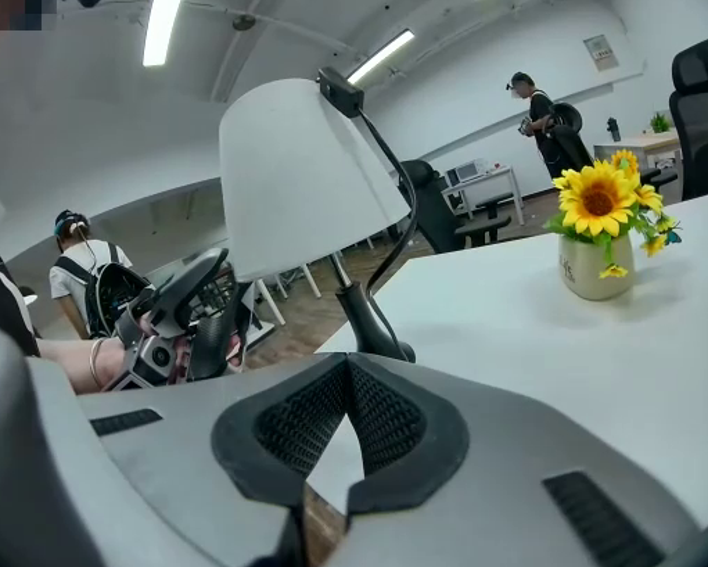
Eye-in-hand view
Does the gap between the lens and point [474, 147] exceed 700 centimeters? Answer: No.
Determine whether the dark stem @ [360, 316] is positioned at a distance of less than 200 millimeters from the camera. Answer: No.
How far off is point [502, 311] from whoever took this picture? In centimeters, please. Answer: I'd say 29.4 centimeters.
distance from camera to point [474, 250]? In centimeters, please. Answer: That's 54.5 centimeters.
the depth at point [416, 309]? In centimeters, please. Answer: Point [416, 309] sits about 41.5 centimeters away.
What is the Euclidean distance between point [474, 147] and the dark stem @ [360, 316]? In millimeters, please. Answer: Roughly 4110 millimeters in a straight line.
